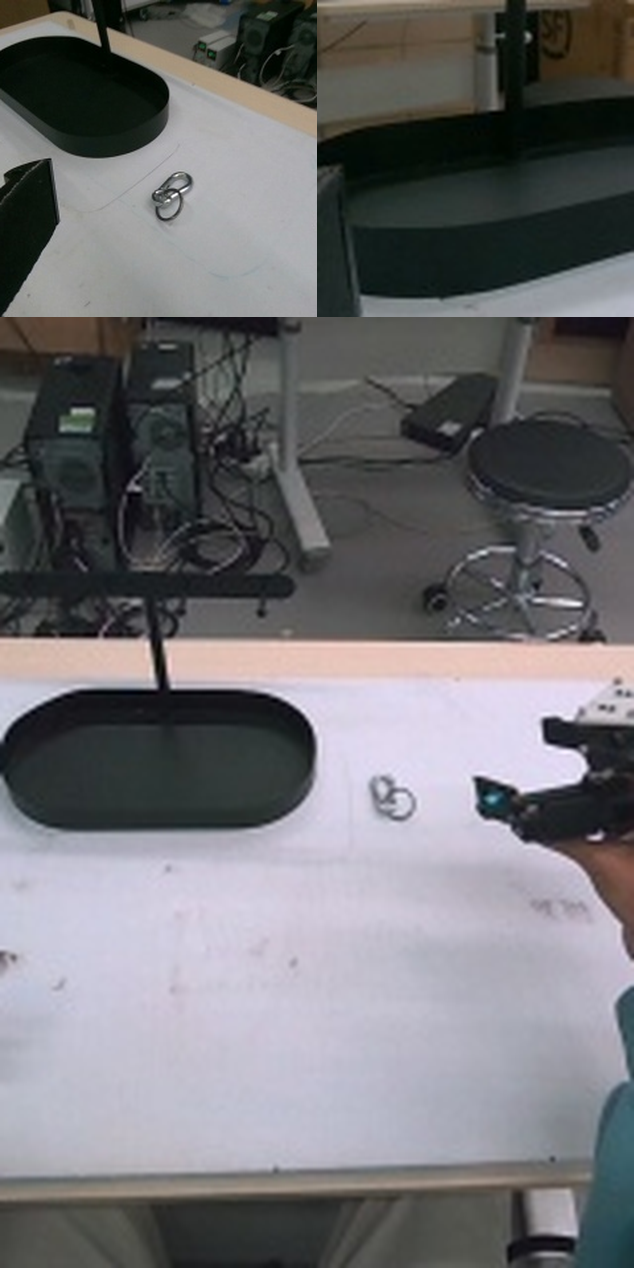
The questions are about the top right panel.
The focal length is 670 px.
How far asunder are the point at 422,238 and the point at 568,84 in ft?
4.419

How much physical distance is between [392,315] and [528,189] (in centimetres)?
13.9

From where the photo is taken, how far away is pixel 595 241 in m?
0.289

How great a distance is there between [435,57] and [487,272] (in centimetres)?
185.8

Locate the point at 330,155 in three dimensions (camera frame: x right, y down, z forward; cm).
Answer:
(-7.5, -0.2, 37.9)

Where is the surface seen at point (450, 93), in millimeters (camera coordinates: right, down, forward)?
(-67, -202, 2147)

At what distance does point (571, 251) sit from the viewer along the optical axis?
11.21 inches

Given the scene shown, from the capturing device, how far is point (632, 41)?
7.411 feet

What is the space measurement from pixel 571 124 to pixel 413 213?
144 millimetres

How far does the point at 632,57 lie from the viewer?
7.483ft

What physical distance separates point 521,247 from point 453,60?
6.138 ft

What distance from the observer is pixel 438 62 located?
2086mm

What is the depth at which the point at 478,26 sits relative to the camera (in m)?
2.087

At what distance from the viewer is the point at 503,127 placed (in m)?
0.421

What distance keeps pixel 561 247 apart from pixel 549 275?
0.043 ft

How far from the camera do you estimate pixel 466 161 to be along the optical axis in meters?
0.417

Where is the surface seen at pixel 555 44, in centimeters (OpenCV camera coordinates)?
(30.9, -43.2, 252.8)

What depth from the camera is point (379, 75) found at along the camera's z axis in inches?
78.71

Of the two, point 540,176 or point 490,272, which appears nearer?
point 490,272
